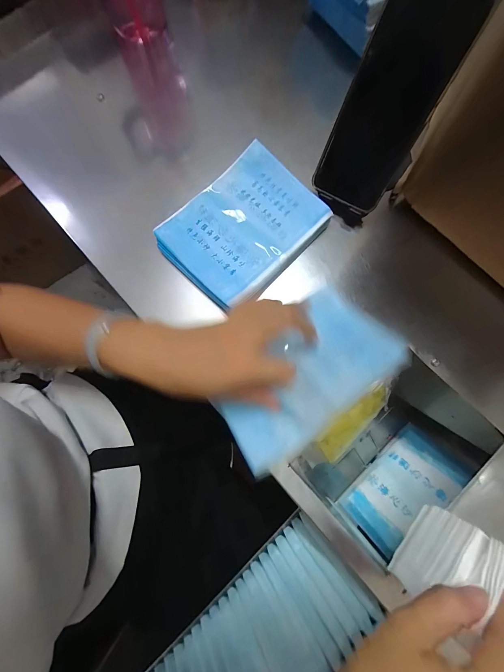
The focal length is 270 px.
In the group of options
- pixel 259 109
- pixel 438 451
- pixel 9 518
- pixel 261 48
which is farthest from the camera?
pixel 259 109

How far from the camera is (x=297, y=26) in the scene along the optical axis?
464 mm

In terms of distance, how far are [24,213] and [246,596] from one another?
105.1cm

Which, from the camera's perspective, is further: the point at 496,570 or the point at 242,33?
the point at 242,33

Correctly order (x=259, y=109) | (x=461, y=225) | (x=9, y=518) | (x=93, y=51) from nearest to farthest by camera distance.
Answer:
(x=9, y=518), (x=461, y=225), (x=93, y=51), (x=259, y=109)

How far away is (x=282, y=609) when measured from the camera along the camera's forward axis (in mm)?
297

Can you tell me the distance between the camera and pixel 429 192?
295 millimetres

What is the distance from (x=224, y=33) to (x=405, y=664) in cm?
73.0

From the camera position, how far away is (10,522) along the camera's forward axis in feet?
0.552

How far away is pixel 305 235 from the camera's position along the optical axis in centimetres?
29.7

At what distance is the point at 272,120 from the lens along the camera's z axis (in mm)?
616

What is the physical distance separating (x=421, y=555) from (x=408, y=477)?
169mm

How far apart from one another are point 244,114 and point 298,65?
13.2cm

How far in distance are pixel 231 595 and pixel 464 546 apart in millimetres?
275

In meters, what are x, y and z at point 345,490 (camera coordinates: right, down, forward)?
(0.139, 0.231, 0.399)

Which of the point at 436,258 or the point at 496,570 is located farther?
the point at 436,258

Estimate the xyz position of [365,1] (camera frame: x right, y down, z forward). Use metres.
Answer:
(0.131, -0.386, 0.308)

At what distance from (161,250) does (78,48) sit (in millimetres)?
431

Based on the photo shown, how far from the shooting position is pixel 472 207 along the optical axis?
299mm

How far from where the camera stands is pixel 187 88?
0.460m

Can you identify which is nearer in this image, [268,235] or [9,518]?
[9,518]

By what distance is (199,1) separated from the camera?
0.403m

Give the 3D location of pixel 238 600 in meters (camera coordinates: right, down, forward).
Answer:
(-0.016, 0.315, 0.319)
